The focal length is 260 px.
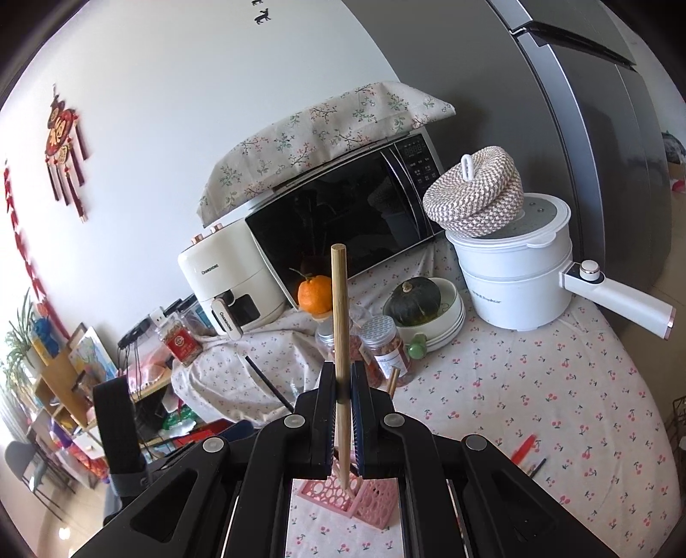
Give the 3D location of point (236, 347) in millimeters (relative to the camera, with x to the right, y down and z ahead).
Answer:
(-300, 125, 677)

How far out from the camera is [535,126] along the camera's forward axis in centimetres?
33.6

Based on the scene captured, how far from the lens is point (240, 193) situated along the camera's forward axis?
1.525 ft

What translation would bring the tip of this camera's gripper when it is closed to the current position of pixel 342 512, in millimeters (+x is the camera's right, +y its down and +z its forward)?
(-3, 169, 69)

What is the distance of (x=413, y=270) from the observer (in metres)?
0.67

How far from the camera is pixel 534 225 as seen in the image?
1.026 feet

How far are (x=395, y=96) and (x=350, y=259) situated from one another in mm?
396

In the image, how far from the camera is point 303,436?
2.87 inches

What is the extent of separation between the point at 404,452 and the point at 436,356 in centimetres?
42.3

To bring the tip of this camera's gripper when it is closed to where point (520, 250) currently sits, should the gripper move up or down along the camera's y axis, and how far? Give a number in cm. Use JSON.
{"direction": "up", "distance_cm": 10.8}

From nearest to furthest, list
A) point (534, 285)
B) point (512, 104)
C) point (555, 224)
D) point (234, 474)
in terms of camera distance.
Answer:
point (234, 474) < point (555, 224) < point (534, 285) < point (512, 104)

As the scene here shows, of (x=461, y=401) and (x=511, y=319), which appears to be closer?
(x=461, y=401)

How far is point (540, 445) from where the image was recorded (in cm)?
22.6

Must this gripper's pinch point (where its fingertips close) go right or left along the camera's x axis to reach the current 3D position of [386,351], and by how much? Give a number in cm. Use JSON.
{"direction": "right", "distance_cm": 6.4}

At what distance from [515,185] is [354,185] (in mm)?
338

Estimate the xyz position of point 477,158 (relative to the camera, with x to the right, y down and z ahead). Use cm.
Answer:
(22.5, -24.4, 35.9)

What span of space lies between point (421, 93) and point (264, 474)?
63.6cm

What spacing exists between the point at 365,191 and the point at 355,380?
20.37 inches

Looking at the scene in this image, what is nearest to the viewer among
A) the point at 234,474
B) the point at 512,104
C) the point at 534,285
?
the point at 234,474

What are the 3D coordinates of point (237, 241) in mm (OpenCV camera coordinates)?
(-277, -154, 630)

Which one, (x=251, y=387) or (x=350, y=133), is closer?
(x=350, y=133)

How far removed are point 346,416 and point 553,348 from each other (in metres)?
0.40

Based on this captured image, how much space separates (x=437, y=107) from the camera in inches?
16.63

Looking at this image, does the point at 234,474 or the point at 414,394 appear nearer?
the point at 234,474

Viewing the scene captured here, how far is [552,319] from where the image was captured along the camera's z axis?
1.147 feet

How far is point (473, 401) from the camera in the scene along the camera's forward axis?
0.34 metres

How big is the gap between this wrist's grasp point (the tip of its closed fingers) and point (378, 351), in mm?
285
